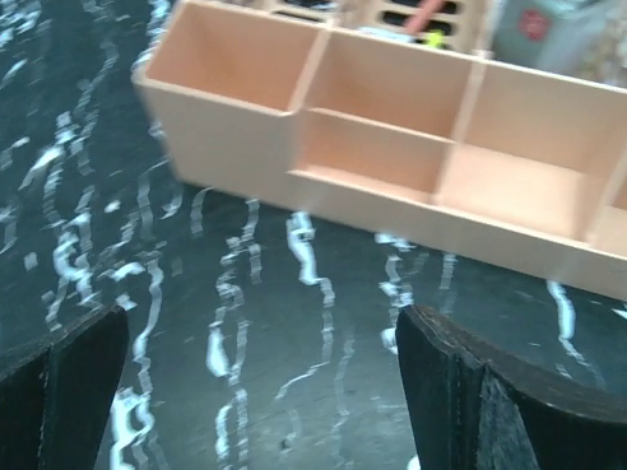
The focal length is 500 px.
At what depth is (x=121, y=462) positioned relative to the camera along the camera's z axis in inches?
9.69

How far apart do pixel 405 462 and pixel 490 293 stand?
107 millimetres

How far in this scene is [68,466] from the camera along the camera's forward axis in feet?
0.331

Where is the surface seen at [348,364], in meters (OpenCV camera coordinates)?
(0.019, 0.071, 0.272)

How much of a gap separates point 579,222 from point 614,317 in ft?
0.197

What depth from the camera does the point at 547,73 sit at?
0.820 ft

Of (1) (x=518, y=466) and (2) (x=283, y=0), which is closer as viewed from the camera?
(1) (x=518, y=466)

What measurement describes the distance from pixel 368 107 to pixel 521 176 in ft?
0.315

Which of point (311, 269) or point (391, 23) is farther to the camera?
point (391, 23)

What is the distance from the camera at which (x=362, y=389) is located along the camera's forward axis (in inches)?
10.49

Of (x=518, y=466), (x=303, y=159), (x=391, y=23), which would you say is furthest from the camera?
(x=391, y=23)

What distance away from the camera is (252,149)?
272mm

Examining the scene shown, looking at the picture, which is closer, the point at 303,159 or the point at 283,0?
the point at 303,159

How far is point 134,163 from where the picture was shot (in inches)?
13.05

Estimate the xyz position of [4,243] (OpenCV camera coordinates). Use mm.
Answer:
(-193, 5, 302)

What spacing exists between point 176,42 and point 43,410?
0.751 ft

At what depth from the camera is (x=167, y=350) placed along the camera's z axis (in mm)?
274

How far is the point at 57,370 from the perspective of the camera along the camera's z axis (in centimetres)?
9.6

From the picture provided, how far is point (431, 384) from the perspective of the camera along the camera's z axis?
0.404ft

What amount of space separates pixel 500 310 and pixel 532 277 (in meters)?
0.030

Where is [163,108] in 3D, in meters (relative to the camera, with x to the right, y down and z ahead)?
(-0.079, -0.067, 0.264)

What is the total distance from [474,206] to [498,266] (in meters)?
0.041

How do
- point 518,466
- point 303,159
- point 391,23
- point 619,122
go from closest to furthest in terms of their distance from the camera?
point 518,466 < point 619,122 < point 303,159 < point 391,23
